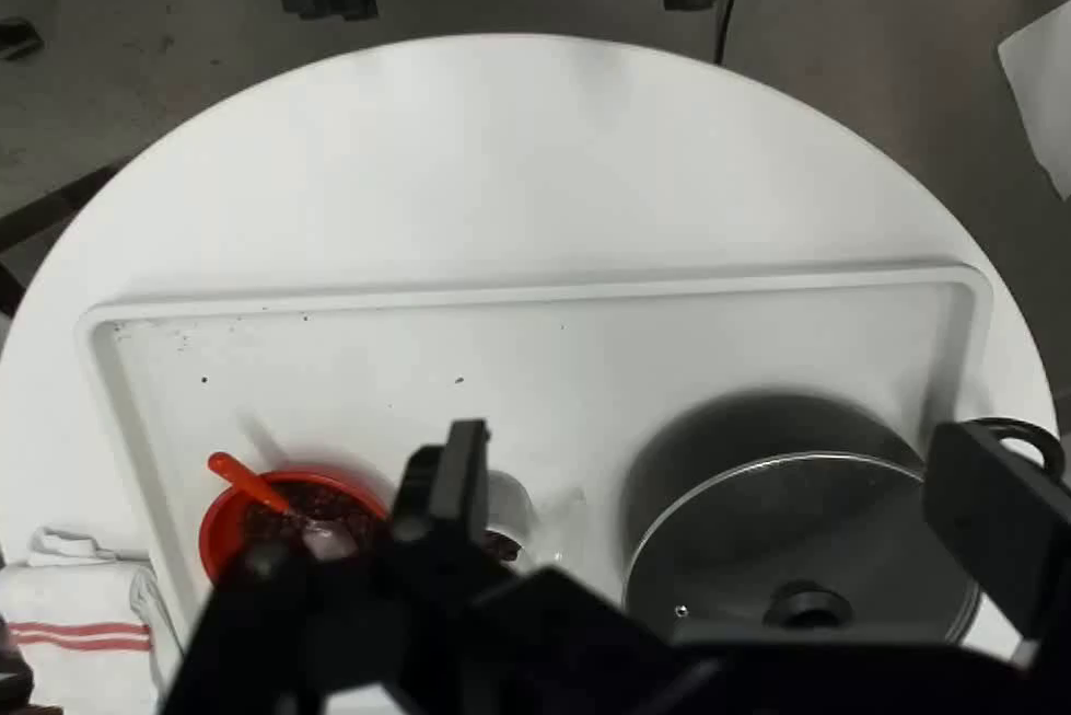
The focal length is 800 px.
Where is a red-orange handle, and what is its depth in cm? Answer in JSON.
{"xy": [223, 463], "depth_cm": 60.2}
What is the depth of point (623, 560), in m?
0.680
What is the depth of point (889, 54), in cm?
122.2
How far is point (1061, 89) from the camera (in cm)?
124.0
